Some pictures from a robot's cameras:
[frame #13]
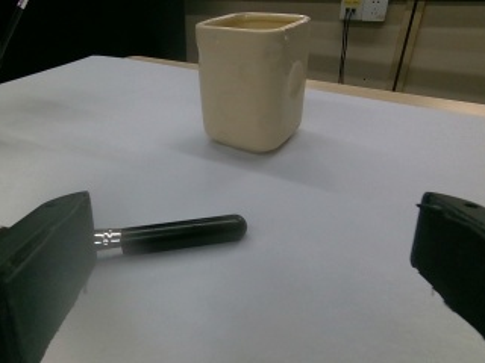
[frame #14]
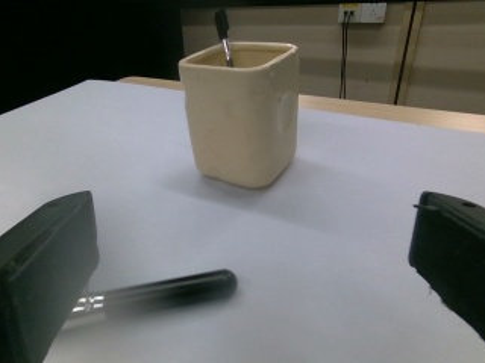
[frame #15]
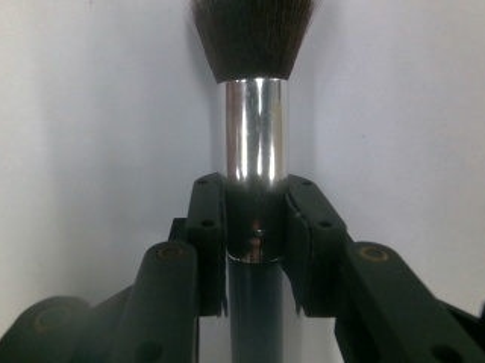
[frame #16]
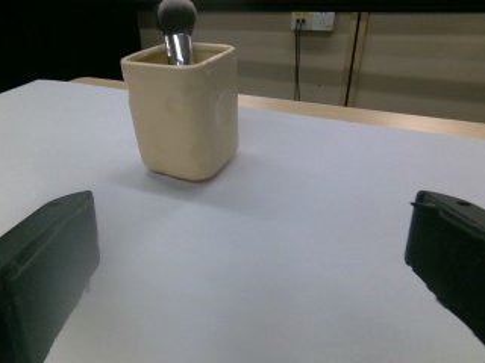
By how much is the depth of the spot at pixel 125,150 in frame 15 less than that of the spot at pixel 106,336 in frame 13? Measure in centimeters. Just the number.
5.5
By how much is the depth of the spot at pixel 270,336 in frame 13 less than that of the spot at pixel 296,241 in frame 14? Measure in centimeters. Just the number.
7.8
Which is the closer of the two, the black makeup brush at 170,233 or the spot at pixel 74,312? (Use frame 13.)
spot at pixel 74,312
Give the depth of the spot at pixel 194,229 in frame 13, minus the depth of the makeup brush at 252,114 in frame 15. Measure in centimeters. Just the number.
13.1
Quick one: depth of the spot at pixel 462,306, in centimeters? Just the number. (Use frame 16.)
7.8
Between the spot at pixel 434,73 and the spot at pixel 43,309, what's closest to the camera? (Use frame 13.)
spot at pixel 43,309
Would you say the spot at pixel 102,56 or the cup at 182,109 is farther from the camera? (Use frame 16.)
spot at pixel 102,56
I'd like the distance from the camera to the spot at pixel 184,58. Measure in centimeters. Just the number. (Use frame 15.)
10.3
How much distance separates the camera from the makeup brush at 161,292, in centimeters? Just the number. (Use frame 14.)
19.3
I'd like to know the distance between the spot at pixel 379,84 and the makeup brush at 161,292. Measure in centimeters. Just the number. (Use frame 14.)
145.5
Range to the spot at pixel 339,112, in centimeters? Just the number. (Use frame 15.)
10.6
